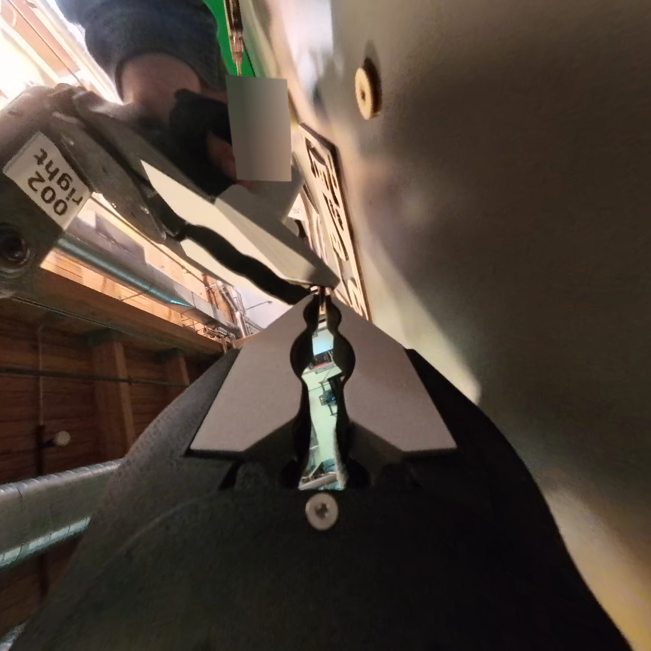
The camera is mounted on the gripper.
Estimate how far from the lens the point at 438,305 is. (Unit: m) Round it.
About 0.09 m.

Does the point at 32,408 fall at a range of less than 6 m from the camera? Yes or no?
Yes

